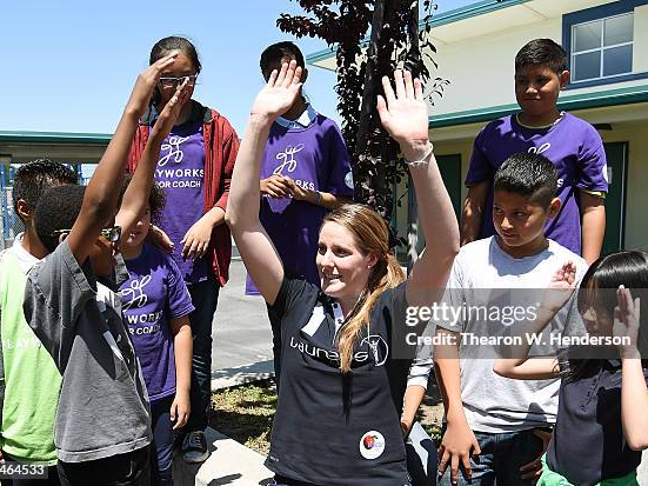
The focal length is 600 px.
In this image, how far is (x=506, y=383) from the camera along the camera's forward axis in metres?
2.15

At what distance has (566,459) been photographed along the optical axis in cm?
190

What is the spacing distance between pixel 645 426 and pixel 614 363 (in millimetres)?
253

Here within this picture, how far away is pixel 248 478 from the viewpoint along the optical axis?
2806 millimetres

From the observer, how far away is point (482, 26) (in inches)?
595

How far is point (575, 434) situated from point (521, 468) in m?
0.30

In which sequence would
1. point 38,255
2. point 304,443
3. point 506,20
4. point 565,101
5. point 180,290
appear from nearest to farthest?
point 304,443 → point 38,255 → point 180,290 → point 565,101 → point 506,20

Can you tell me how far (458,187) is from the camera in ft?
51.0

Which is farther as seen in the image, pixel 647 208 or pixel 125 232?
pixel 647 208

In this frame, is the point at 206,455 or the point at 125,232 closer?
the point at 125,232

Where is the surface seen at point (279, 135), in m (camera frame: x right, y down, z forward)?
(-0.22, -0.52, 2.89)

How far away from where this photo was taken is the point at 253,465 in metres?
2.93

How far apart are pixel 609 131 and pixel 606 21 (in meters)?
2.73

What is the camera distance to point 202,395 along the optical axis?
10.1 ft

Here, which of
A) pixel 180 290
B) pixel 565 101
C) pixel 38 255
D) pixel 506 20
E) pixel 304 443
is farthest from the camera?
pixel 506 20

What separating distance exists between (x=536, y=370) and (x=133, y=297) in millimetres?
1571

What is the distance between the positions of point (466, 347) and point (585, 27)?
1382 centimetres

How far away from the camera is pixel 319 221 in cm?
286

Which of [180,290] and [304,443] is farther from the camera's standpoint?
[180,290]

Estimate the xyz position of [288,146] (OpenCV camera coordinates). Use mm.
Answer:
(-168, -461, 2856)

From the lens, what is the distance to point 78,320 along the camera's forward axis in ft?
6.26

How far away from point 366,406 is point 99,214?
3.19 ft

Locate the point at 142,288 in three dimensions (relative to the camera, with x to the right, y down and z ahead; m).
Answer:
(-0.75, 0.19, 2.47)
